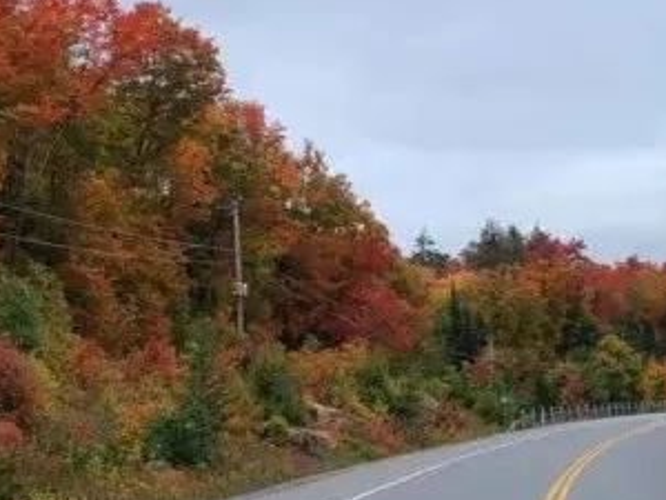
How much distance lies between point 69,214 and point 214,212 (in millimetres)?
15011

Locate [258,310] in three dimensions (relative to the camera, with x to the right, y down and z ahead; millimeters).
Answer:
(-3518, 2799, 69046)

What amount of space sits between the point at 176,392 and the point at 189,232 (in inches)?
841

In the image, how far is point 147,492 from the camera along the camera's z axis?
31201 millimetres

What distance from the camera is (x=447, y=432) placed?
71355 millimetres

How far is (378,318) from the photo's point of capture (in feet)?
250

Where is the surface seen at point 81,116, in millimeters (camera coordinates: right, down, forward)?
(-8464, -4446, 49518)

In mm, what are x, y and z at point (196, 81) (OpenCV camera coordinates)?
(-5430, -6631, 58601)

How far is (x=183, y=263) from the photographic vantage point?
6238 centimetres

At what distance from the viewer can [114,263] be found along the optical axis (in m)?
53.9

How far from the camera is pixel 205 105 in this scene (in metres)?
59.5

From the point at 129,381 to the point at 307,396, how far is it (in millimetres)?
12800

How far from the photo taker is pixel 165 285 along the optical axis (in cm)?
5893

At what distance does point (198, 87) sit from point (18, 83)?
49.7ft

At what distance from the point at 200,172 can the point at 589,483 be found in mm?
33321

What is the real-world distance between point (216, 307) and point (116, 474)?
3276 centimetres

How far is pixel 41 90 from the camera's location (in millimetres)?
45339

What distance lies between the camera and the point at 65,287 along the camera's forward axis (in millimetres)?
50597
